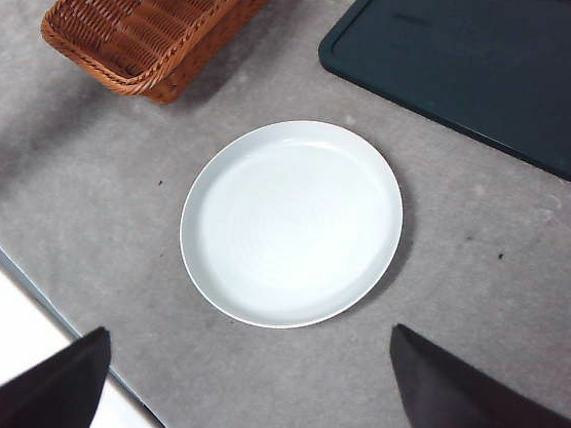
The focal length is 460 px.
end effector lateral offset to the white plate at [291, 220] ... 0.034 meters to the right
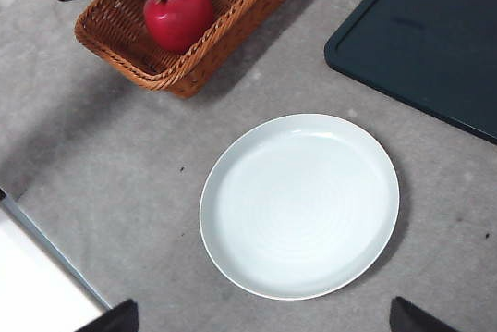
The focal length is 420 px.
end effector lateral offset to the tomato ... 0.096 meters to the left
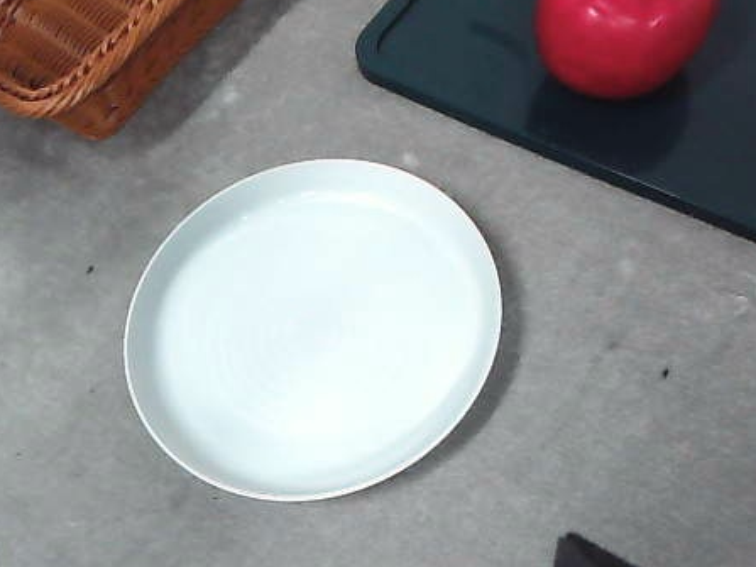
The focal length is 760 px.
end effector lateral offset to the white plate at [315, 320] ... 0.020 meters to the right
